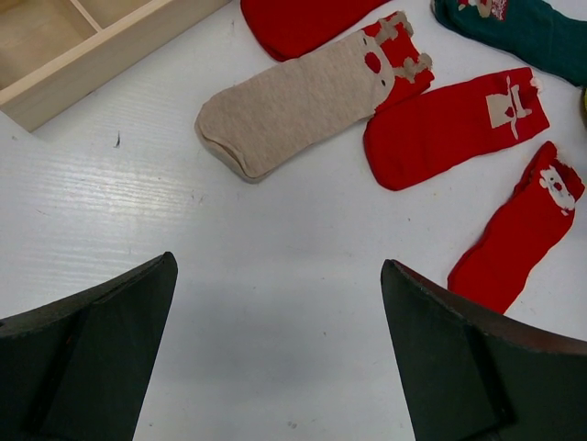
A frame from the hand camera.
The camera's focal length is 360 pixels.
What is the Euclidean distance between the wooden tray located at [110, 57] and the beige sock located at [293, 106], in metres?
0.148
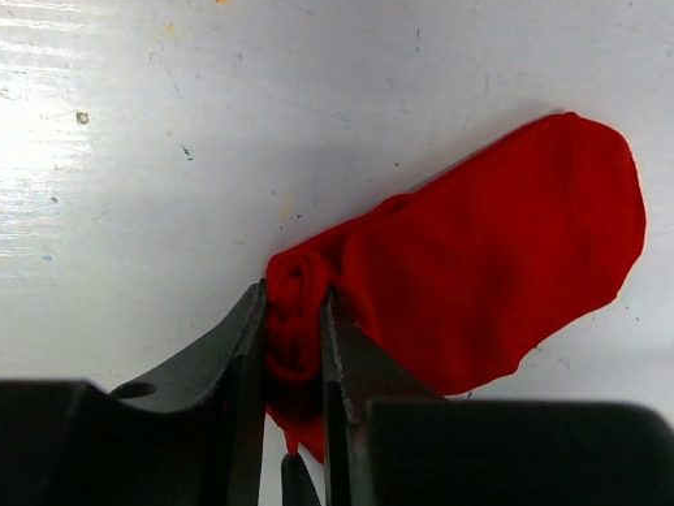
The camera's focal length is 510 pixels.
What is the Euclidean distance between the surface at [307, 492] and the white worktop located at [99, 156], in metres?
0.125
